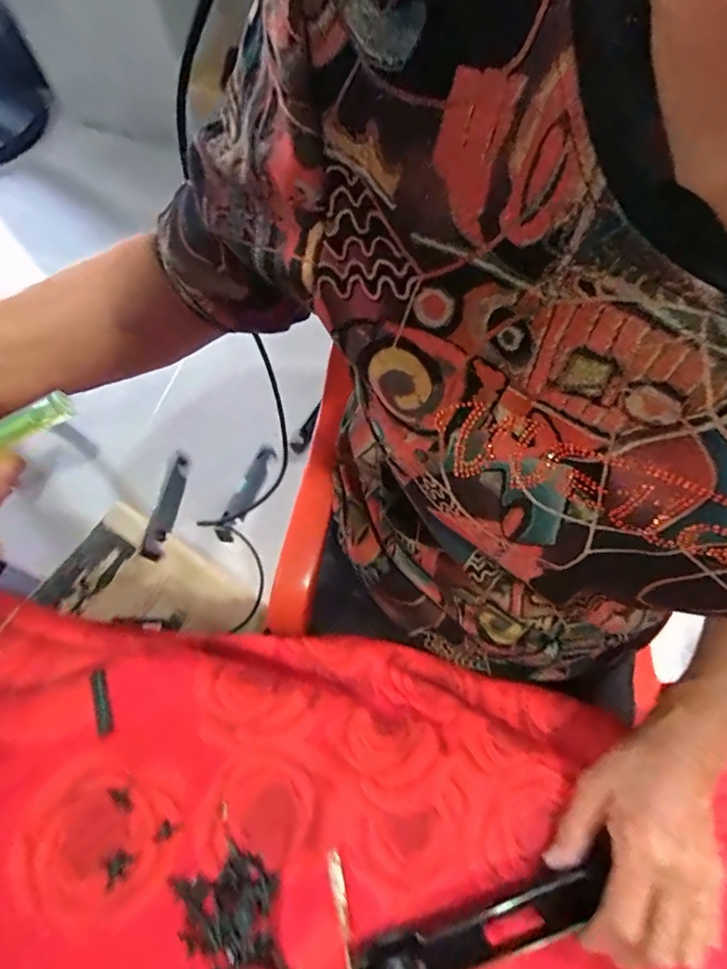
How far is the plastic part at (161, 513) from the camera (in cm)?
72.2
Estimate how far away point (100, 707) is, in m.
0.34
